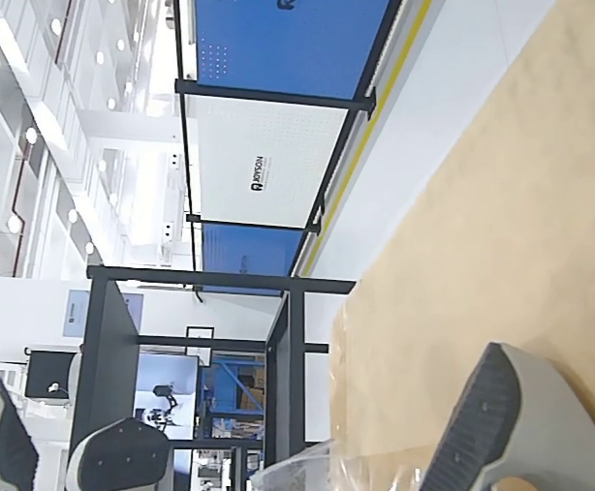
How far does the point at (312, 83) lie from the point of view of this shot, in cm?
268.9 cm
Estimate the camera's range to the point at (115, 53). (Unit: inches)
252.9 in
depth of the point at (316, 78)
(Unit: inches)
105.4 in
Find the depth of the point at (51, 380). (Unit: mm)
3366 mm
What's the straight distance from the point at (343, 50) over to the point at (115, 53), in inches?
193.0 in
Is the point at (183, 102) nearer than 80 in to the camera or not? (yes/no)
no
